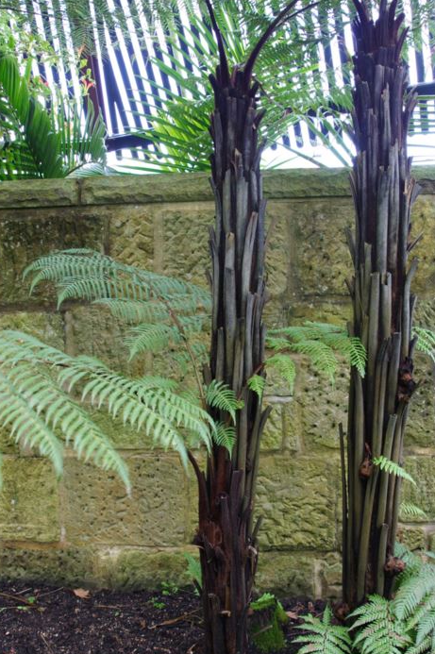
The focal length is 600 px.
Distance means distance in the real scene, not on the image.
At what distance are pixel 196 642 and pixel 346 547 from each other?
0.57m

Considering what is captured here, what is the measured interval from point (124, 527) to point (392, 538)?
1075 millimetres

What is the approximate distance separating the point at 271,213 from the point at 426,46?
917 millimetres

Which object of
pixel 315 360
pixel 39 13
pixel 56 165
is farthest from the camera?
pixel 56 165

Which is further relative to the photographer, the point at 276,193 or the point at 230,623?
the point at 276,193

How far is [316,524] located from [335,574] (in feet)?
0.67

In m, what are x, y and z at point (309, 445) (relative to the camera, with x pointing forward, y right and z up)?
(2.28, 0.35, -0.45)

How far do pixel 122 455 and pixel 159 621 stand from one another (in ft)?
1.99

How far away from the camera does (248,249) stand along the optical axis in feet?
5.18

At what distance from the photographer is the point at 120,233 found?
237 cm

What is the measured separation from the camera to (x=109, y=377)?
1.28 m

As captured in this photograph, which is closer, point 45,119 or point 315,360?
point 315,360

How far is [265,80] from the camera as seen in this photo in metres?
2.32

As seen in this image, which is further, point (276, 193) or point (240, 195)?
point (276, 193)

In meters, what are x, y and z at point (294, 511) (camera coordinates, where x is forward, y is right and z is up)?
(2.28, 0.29, -0.70)

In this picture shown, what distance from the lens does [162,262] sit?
7.74ft

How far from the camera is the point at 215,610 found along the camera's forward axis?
157cm

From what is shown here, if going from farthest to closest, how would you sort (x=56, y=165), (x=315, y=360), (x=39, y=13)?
1. (x=56, y=165)
2. (x=39, y=13)
3. (x=315, y=360)

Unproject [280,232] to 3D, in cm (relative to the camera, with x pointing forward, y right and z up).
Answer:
(234, 24, 36)

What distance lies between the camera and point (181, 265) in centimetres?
235

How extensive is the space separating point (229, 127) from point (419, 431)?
4.40 ft

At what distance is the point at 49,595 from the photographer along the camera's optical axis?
2249mm

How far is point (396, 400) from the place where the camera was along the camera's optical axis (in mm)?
1663
